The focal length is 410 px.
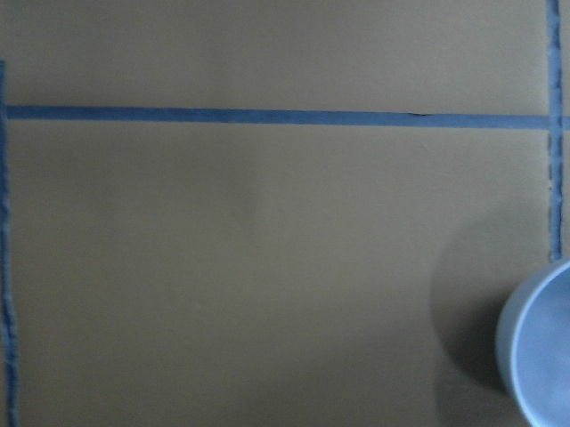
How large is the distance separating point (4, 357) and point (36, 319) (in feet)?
0.115

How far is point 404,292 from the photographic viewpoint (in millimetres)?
296

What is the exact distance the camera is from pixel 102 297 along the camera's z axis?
0.294 meters

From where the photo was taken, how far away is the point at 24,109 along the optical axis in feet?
0.964

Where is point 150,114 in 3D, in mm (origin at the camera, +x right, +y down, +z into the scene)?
(-95, -72, 294)

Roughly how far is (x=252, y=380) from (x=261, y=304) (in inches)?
2.13

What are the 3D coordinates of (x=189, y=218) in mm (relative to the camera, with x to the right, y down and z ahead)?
(-68, 2, 294)

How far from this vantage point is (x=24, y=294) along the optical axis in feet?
0.964

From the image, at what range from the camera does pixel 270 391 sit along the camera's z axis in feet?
0.966

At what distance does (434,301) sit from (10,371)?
1.005ft

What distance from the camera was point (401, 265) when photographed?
296 millimetres

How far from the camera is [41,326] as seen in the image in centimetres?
29.4

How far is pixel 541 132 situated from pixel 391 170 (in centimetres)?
11.2

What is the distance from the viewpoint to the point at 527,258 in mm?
297

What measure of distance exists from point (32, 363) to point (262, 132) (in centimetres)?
23.2

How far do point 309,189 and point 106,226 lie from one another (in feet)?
0.480

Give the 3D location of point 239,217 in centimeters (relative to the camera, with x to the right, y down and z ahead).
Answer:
(-3.3, 0.1, 29.5)

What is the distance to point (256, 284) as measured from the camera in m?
0.295
